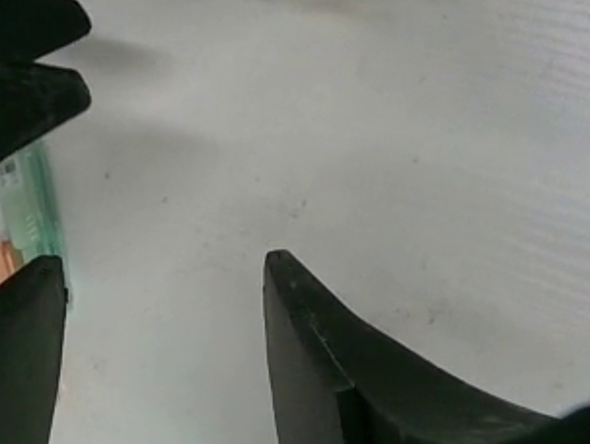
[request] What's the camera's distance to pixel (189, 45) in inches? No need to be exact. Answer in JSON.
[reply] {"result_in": 13}
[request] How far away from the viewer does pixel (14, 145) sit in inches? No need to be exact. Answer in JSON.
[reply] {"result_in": 9}
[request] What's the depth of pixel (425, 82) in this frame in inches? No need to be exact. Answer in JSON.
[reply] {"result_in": 11}
